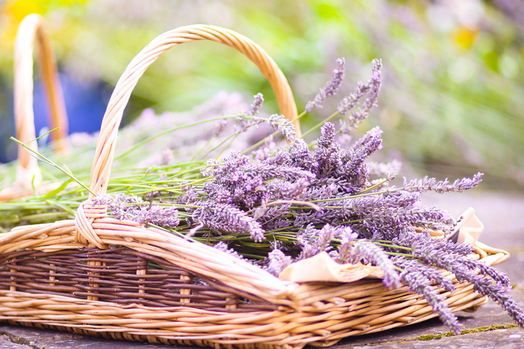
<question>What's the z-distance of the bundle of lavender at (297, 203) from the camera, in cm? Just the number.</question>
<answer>52.8</answer>
